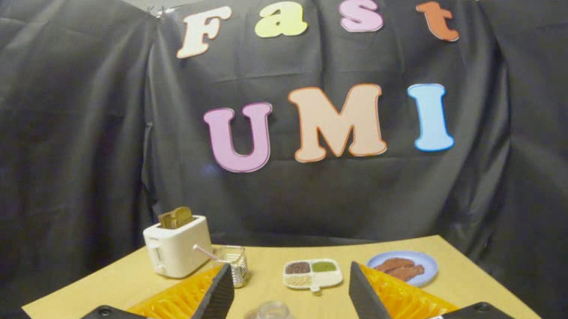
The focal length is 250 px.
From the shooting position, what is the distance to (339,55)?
88.7 cm

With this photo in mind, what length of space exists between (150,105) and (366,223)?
1180mm

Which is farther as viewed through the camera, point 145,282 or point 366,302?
point 145,282

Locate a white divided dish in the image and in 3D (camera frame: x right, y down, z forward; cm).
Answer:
[312,273], at (7.2, 34.3, 57.6)

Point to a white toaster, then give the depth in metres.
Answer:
(177,246), 0.596 metres

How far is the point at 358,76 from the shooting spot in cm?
87.1

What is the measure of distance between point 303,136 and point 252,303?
2.215 feet

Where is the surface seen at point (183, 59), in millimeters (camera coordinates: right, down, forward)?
(-499, -571, 1053)

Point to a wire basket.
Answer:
(235, 263)

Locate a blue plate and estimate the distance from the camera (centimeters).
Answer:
(430, 269), 48.4 centimeters

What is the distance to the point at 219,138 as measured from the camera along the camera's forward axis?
1014 millimetres

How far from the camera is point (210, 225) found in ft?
3.442

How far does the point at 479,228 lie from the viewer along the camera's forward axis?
0.721 m

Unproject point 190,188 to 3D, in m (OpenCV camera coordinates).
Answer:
(-0.429, 0.146, 1.063)

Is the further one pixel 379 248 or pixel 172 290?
pixel 379 248

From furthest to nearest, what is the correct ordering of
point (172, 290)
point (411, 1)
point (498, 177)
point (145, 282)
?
point (411, 1)
point (498, 177)
point (145, 282)
point (172, 290)

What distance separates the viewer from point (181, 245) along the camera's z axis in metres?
0.613

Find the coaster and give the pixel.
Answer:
(251, 317)

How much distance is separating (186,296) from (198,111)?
1043 millimetres

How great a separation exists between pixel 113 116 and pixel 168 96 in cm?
29.5

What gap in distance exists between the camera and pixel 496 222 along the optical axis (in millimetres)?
715

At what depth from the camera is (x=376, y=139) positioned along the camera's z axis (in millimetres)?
859
